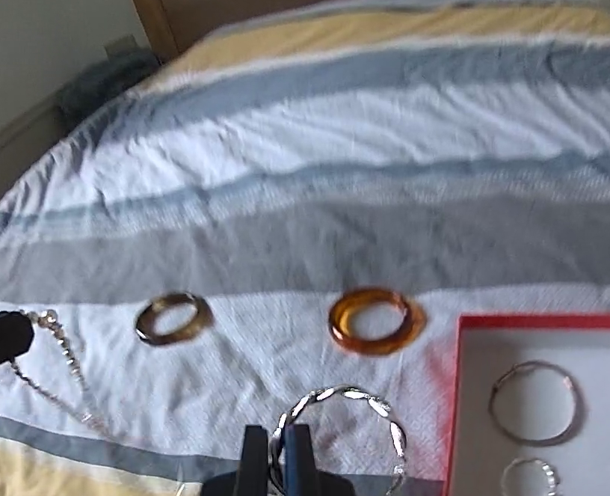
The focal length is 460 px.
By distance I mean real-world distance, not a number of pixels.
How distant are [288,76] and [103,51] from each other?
1290 mm

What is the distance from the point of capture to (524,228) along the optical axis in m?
0.451

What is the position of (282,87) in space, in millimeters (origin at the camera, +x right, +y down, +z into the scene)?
(-50, -387, 1055)

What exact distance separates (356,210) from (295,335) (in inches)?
7.77

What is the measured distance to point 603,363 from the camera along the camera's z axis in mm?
300

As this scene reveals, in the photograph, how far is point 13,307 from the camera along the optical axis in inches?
22.33

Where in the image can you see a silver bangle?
[535,401]

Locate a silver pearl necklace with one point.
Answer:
(66, 356)

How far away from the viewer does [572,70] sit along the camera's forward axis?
0.849 m

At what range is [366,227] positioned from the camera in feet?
1.676

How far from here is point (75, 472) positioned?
1.074 feet

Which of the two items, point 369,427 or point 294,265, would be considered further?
point 294,265

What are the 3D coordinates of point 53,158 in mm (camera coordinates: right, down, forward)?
(-635, -249, 1040)

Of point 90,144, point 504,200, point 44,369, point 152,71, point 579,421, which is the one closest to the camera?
point 579,421

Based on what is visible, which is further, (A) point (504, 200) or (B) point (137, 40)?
(B) point (137, 40)

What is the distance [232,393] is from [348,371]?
9.8 centimetres

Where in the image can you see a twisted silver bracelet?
(358, 401)

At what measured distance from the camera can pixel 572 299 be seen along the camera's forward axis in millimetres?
357

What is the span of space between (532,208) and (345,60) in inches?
31.97

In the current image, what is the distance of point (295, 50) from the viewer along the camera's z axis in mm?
1285
